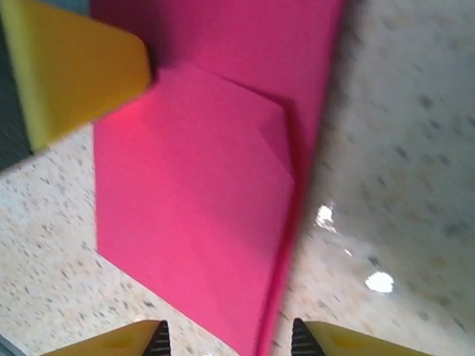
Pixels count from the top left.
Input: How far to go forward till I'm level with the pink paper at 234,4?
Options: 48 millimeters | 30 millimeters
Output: 48 millimeters
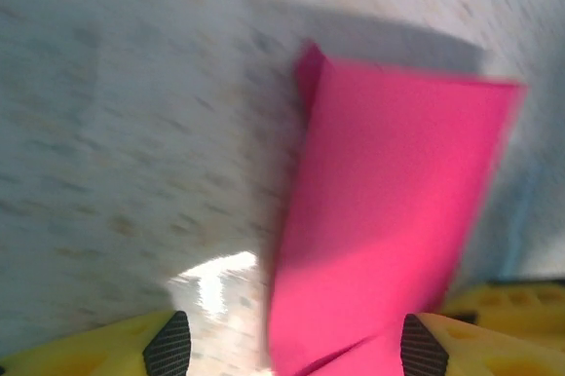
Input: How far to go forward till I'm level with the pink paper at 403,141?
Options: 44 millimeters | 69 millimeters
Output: 44 millimeters
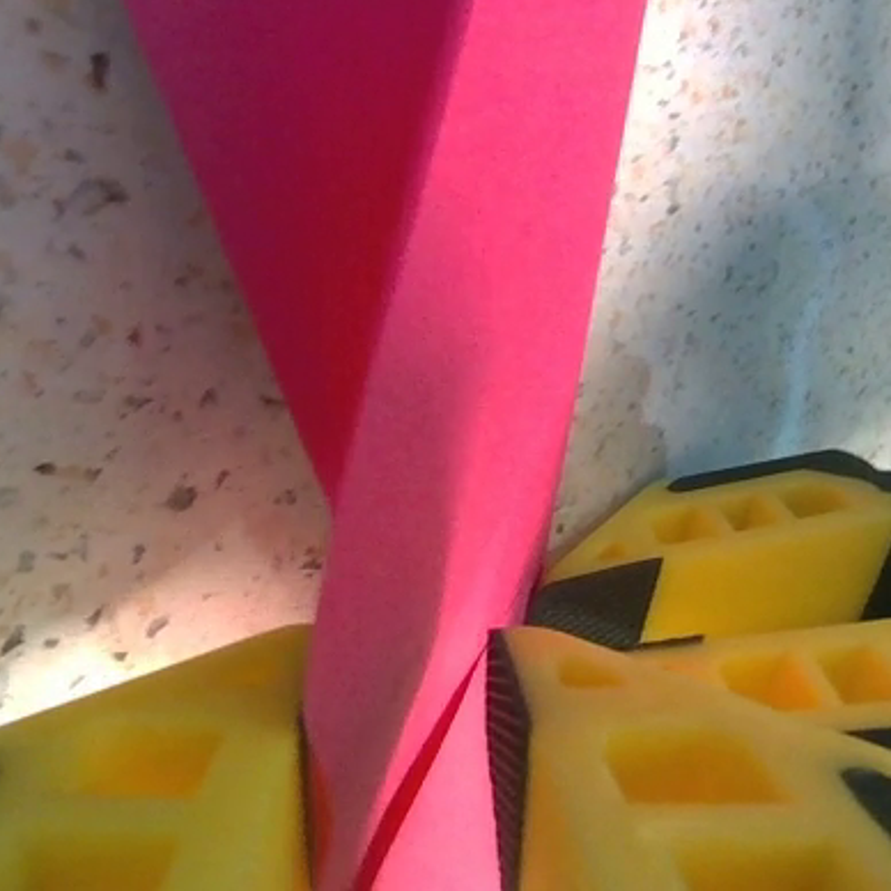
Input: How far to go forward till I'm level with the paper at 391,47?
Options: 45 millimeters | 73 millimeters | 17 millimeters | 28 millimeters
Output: 28 millimeters
